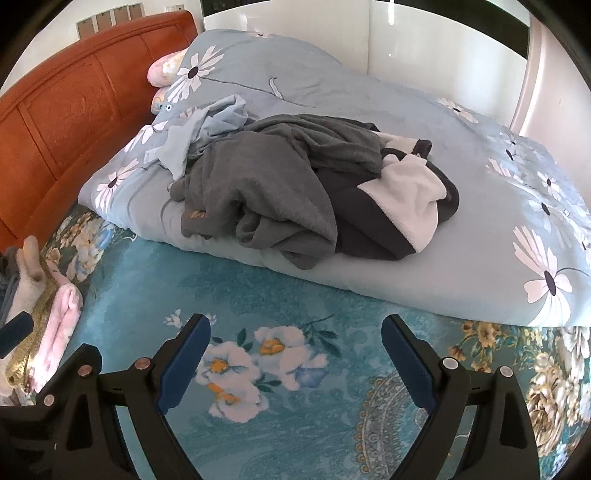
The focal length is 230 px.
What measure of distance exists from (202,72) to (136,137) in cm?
30.4

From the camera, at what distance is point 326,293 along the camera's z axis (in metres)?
0.30

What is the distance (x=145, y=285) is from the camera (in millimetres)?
330

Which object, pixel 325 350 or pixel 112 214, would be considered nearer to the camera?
pixel 325 350

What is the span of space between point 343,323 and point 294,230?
140mm

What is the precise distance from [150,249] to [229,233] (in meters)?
0.20

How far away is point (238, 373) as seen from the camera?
250 mm

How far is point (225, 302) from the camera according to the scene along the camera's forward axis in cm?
30.9

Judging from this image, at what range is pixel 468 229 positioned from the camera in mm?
292

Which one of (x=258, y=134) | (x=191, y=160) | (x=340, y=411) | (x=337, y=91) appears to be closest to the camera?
(x=340, y=411)

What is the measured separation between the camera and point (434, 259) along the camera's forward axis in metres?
0.27

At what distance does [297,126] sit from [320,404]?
39.3 centimetres

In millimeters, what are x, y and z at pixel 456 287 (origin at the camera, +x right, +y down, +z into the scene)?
(220, 48, 246)

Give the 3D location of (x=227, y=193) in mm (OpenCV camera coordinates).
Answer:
(-66, -59, 213)

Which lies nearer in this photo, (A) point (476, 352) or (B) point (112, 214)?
(A) point (476, 352)

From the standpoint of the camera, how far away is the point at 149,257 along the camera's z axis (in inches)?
14.30

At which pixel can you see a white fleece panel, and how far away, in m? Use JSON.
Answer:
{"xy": [406, 192], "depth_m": 0.241}

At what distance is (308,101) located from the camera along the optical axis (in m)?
0.60
